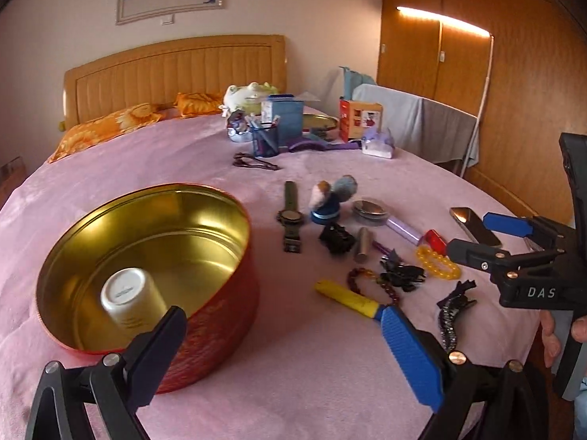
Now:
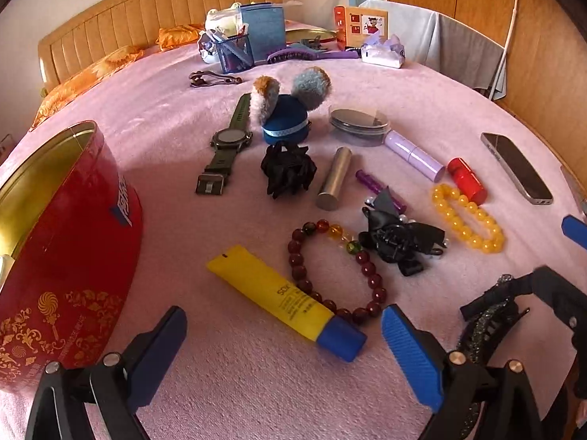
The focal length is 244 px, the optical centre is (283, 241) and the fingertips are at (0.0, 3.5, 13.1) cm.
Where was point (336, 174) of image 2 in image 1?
[363, 243]
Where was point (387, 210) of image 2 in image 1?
[394, 260]
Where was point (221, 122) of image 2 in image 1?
[278, 203]
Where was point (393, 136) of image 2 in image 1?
[391, 219]
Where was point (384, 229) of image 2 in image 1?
[394, 269]
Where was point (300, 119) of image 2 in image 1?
[337, 208]
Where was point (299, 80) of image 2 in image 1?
[339, 183]
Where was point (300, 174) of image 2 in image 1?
[349, 243]
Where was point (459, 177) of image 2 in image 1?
[432, 241]
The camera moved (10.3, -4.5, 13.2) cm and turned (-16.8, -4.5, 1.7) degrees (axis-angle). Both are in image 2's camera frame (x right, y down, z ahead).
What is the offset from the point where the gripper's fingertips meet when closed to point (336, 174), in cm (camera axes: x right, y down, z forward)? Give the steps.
Match in image 1: (363, 243)
Lens distortion: too large to triangulate
Depth by eye ≈ 19.8 cm
Right of the camera ≈ 4.5 cm
Down from the camera ≈ -5.7 cm
Offset = (right, down, depth) − fingertips = (4.5, -5.7, 19.8) − (0.0, 3.5, 13.1) = (4.5, -9.2, 6.7) cm
Would the fingertips close on that exact spot? no
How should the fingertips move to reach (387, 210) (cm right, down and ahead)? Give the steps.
Match in image 1: (394, 260)
Lens distortion: too large to triangulate
Depth by eye ≈ 15.6 cm
Right of the camera ≈ 7.1 cm
Down from the camera ≈ -2.1 cm
Offset = (right, down, depth) − fingertips = (7.1, -2.1, 15.6) − (0.0, 3.5, 13.1) = (7.1, -5.6, 2.5) cm
Would the fingertips close on that exact spot? no
